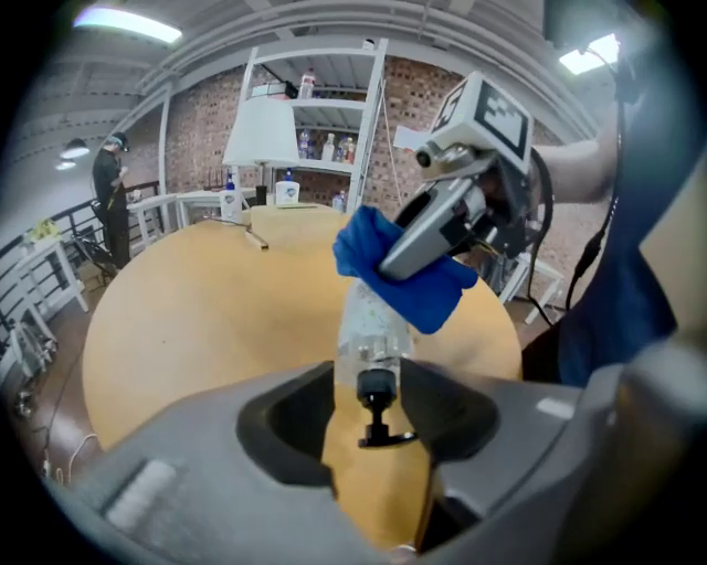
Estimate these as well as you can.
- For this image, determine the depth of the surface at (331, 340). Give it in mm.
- 185 millimeters
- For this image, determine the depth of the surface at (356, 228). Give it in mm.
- 128 millimeters
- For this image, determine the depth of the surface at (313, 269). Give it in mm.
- 309 millimeters
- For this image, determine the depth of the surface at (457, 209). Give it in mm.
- 105 millimeters
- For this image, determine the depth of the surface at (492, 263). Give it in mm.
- 1499 millimeters
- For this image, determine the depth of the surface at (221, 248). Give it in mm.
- 311 millimeters
